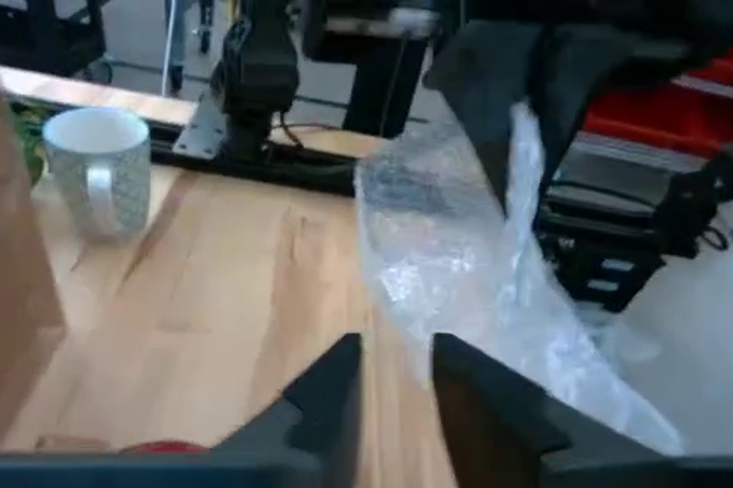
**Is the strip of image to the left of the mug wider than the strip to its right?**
no

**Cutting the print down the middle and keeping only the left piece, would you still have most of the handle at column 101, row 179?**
yes

